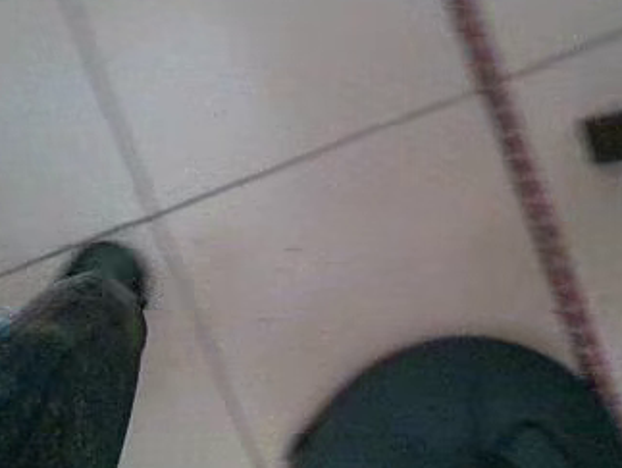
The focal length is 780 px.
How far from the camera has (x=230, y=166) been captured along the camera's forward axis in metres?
0.649

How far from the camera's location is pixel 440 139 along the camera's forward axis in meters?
0.666

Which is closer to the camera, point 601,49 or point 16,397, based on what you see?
point 16,397

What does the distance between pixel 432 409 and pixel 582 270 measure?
0.189m

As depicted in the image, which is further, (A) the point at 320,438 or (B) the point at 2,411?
(A) the point at 320,438

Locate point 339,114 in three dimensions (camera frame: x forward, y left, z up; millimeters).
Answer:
(657, -24, 101)

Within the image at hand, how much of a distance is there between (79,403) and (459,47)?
2.083ft

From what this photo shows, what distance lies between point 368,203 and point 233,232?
0.387 ft

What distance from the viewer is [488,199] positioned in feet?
2.205

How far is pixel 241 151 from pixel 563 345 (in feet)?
1.090

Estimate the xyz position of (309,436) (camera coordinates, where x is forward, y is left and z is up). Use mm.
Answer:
(642, 3, -171)

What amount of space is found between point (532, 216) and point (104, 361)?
62.7 centimetres

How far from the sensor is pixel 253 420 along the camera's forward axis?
2.147ft

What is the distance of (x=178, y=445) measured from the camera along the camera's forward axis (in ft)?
2.126

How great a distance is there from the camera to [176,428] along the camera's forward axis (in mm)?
648

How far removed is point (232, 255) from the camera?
64.9 cm

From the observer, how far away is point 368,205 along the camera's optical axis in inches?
26.00

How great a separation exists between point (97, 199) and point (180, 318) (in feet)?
0.396

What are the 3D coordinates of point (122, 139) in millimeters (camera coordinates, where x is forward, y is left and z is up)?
(638, 157, 78)

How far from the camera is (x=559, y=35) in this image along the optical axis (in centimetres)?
68.4
